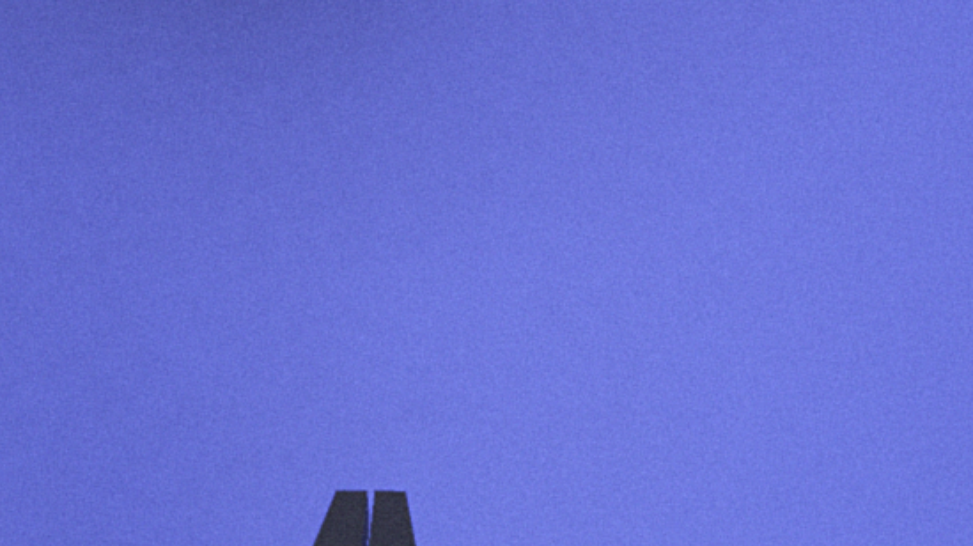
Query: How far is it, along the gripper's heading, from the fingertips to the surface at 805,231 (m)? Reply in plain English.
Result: To be level with the surface at 805,231, the gripper must still advance 0.086 m.
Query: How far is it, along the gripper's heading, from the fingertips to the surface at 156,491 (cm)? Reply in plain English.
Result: Only counting the approach direction, the surface at 156,491 is forward of the fingertip plane by 8.5 cm.
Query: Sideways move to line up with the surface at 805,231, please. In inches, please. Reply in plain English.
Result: Relative to the jaws, the side-to-side position of the surface at 805,231 is 3.1 in to the right.
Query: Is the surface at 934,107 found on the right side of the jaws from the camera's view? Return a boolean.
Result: true
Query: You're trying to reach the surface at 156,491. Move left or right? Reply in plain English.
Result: With the gripper as reference, the surface at 156,491 sits to the left.
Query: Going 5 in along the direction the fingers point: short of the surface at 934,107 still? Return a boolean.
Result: false
